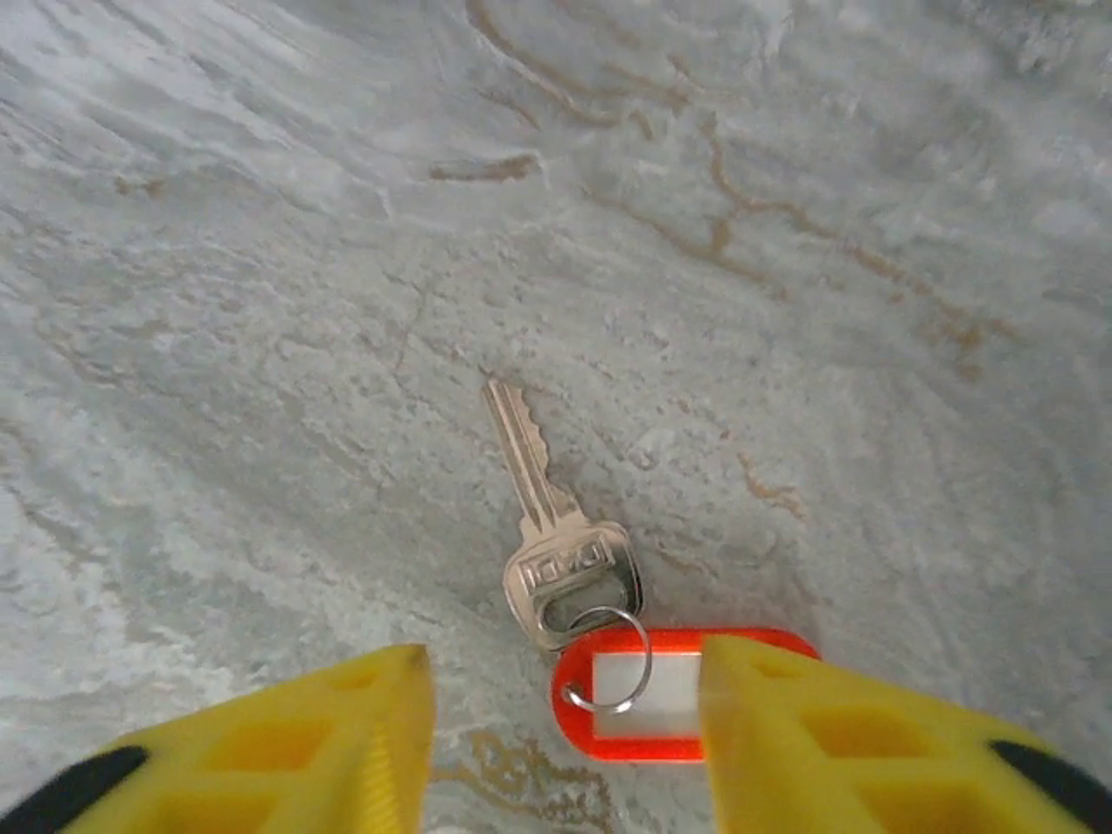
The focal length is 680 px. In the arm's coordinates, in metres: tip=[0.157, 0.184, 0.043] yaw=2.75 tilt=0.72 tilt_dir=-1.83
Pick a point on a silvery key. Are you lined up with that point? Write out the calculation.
Silvery key: at (555, 532)
Going straight down, the gripper lands at: (584, 658)
Error right in the picture ≈ -0.005 m
Error up in the picture ≈ 0.023 m
Picture right, in the arm's axes = (cos(yaw), sin(yaw)) = (cos(2.75), sin(2.75)) = (-0.924, 0.382)
Picture up, in the arm's axes = (-sin(yaw), cos(yaw)) = (-0.382, -0.924)
Move = error right * picture right + error up * picture up = -0.005 * (-0.924, 0.382) + 0.023 * (-0.382, -0.924) = (-0.004, -0.023) m
New position = tip + move = (0.157, 0.184) + (-0.004, -0.023) = (0.153, 0.161) m
Distance to move = sqrt((-0.004)^2 + (-0.023)^2) = 0.023 m
Lined up (within 0.02 m)? 0.023 >= 0.02, so no
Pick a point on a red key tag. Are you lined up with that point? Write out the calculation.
Red key tag: at (671, 704)
Going straight down, the gripper lands at: (584, 658)
Error right in the picture ≈ 0.015 m
Error up in the picture ≈ -0.008 m
Picture right, in the arm's axes = (cos(yaw), sin(yaw)) = (cos(2.75), sin(2.75)) = (-0.924, 0.382)
Picture up, in the arm's axes = (-sin(yaw), cos(yaw)) = (-0.382, -0.924)
Move = error right * picture right + error up * picture up = 0.015 * (-0.924, 0.382) + (-0.008) * (-0.382, -0.924) = (-0.011, 0.013) m
New position = tip + move = (0.157, 0.184) + (-0.011, 0.013) = (0.146, 0.197) m
Distance to move = sqrt((-0.011)^2 + 0.013^2) = 0.017 m
Lined up (within 0.02 m)? 0.017 < 0.02, so yes
